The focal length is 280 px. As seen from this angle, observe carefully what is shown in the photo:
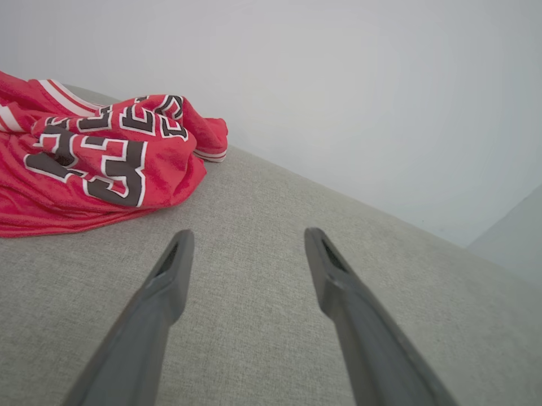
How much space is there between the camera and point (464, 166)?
0.632 m

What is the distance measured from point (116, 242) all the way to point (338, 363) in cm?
19.7

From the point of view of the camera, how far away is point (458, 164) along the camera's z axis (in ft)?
2.065

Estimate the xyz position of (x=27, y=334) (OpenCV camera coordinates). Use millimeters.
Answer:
(-141, 77, 149)

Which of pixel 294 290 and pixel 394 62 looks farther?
pixel 394 62

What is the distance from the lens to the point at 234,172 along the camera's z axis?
1.182ft

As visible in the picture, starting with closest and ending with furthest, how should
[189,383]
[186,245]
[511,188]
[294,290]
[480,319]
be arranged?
[186,245] < [189,383] < [294,290] < [480,319] < [511,188]

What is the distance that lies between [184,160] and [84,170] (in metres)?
0.076

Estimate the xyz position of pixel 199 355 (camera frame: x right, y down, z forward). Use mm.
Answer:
(-48, 101, 182)

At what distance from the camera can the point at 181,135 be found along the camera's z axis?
0.764 ft

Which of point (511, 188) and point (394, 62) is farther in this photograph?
point (511, 188)

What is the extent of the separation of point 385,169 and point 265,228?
0.427 metres

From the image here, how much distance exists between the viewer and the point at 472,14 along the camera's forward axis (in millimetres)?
465

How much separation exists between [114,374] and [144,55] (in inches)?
21.52

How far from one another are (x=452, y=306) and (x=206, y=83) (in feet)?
1.660

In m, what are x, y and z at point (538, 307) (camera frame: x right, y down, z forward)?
(0.424, 0.165, 0.454)

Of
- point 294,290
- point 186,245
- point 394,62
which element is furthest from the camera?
point 394,62

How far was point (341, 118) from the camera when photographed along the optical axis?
55.3cm

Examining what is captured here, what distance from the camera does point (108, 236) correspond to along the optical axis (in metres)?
0.213

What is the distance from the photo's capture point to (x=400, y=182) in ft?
2.122

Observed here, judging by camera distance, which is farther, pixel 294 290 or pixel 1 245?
pixel 294 290

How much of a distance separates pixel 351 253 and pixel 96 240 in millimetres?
262

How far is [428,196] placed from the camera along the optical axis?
2.208 feet
